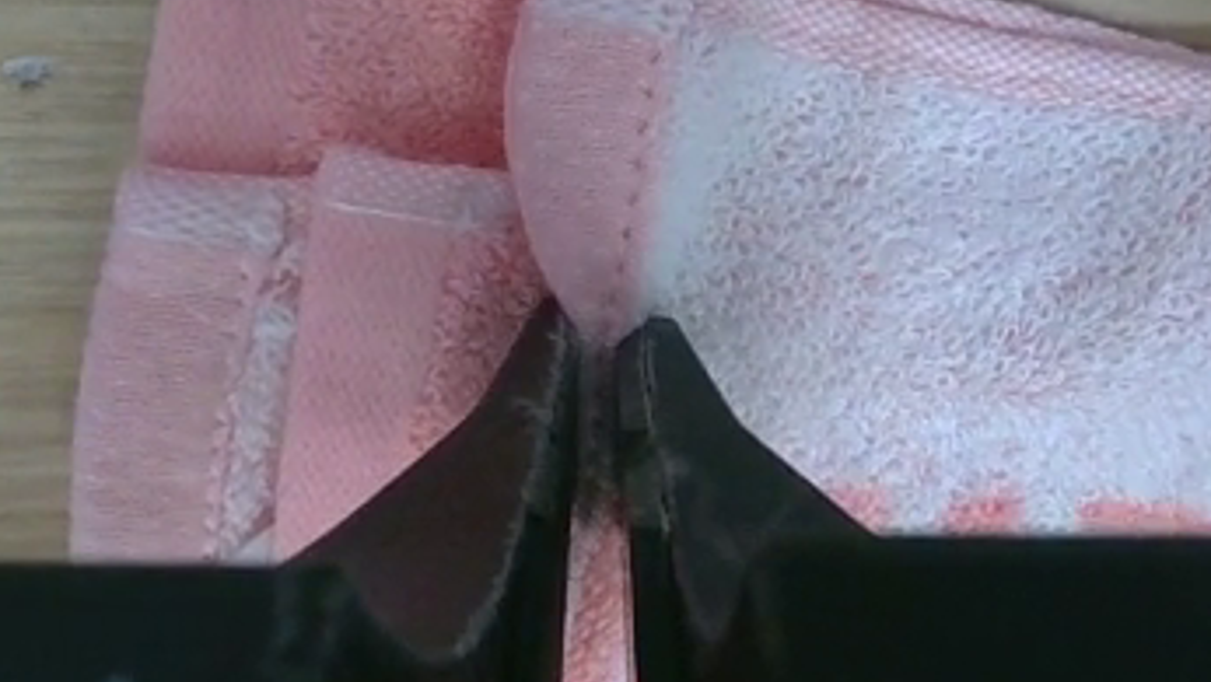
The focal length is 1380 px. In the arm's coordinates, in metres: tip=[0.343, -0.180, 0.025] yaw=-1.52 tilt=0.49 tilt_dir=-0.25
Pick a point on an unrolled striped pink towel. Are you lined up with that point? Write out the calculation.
Unrolled striped pink towel: pixel (1027, 271)
Spot straight below the gripper: (589, 286)
Error right in the picture: about 0.048 m
Error up in the picture: about 0.005 m
Picture right, in the arm's axes = (cos(yaw), sin(yaw)) = (cos(-1.52), sin(-1.52)) = (0.051, -0.999)
Picture up, in the arm's axes = (-sin(yaw), cos(yaw)) = (0.999, 0.051)
Move = error right * picture right + error up * picture up = 0.048 * (0.051, -0.999) + 0.005 * (0.999, 0.051) = (0.007, -0.048) m
Target = tip + move = (0.343, -0.180) + (0.007, -0.048) = (0.350, -0.228) m
Distance to move = sqrt(0.007^2 + (-0.048)^2) = 0.049 m
Lined up (within 0.02 m)? 0.049 >= 0.02, so no
